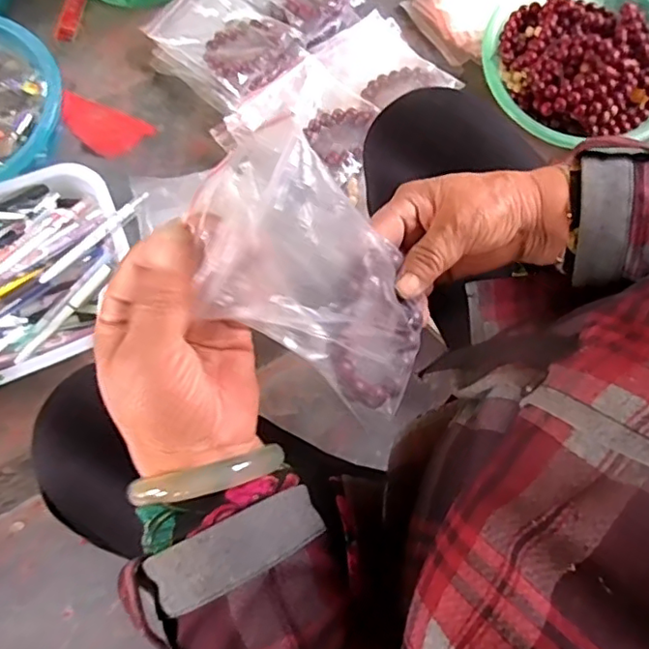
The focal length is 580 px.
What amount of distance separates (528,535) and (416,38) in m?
0.73

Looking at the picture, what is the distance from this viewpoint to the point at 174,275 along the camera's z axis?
0.851ft

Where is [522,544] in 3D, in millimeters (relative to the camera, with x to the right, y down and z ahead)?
(71, 79, 199)

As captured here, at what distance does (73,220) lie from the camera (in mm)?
658

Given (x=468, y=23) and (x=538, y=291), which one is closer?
(x=538, y=291)

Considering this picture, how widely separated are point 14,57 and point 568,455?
795 millimetres

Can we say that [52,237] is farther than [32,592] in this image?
No

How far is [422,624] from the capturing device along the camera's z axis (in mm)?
227

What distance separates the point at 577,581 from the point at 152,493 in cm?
18.9

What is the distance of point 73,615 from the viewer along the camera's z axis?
808 millimetres

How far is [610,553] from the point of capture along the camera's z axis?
174mm

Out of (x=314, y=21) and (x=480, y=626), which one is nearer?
(x=480, y=626)

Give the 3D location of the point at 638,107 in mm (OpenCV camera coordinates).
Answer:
(373, -255, 662)

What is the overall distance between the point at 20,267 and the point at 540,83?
0.59 metres

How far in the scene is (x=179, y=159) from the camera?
0.75 m

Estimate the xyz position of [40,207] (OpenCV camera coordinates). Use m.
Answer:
(-0.290, -0.120, 0.642)

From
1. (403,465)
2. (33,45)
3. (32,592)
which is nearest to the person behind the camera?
(403,465)

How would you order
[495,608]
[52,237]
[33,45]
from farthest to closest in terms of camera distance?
[33,45]
[52,237]
[495,608]

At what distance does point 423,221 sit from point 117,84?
1.929 ft

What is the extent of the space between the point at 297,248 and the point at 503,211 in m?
0.13

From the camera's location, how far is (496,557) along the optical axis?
8.18 inches

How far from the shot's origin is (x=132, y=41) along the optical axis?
79.9cm

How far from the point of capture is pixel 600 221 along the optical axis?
1.096ft
